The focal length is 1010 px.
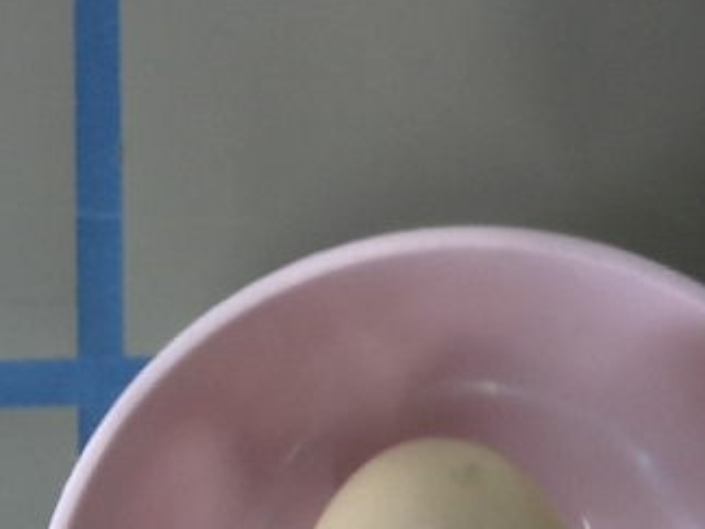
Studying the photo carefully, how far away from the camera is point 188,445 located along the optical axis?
17.8 centimetres

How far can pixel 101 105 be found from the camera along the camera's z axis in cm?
21.4

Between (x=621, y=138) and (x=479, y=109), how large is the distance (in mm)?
29

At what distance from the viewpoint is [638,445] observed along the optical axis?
0.191 m

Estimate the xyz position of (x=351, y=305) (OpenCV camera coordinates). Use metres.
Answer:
(0.000, 0.007, 0.177)

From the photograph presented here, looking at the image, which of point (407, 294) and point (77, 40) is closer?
point (407, 294)

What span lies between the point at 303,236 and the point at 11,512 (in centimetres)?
8.4

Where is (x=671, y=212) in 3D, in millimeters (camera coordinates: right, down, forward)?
(65, -11, 205)

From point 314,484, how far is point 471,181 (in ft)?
0.227

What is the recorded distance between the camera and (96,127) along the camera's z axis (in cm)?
21.4

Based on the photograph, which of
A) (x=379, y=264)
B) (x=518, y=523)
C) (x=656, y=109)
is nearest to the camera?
(x=518, y=523)

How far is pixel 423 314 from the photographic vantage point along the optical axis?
0.597 ft

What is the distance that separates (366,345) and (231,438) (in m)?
0.030

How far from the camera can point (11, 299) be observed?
0.700 feet

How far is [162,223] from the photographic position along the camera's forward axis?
212 millimetres

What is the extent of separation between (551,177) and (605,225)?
15mm

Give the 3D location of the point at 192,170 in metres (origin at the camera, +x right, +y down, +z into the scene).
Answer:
(-0.034, -0.020, 0.212)

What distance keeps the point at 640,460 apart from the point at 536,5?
9.4cm

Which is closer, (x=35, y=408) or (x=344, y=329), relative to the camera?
(x=344, y=329)

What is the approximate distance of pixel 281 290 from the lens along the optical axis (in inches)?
6.53

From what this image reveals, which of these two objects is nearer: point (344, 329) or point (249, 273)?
point (344, 329)

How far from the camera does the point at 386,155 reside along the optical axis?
0.687ft

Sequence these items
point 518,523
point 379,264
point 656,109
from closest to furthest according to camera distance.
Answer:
point 518,523 → point 379,264 → point 656,109
